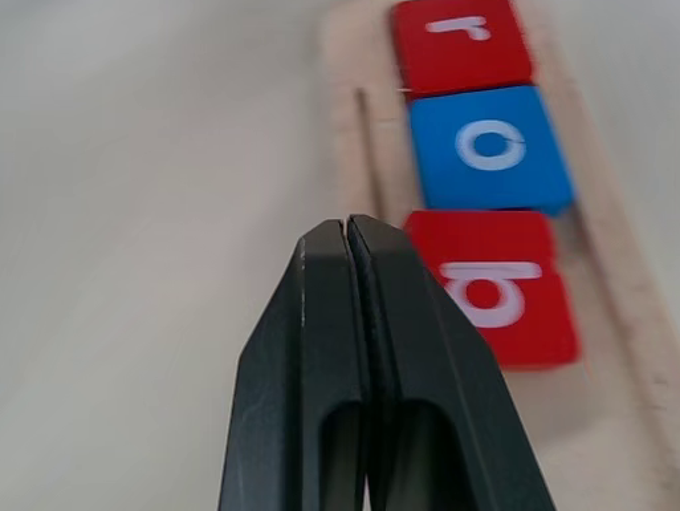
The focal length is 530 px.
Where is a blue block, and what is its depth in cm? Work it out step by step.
Location: (488, 151)
Endpoints: (419, 166), (558, 146)
Size in the image = sqrt((558 - 419)**2 + (166 - 146)**2) = 140 px
True size ~ 3.2 cm
Depth = focal length * true size / size in the image = 530 * 3.2 / 140 = 12.1 cm
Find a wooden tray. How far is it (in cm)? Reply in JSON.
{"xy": [617, 421], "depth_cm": 10.3}
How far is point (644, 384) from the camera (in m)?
0.11
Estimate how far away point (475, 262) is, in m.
0.10
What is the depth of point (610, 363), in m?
0.11
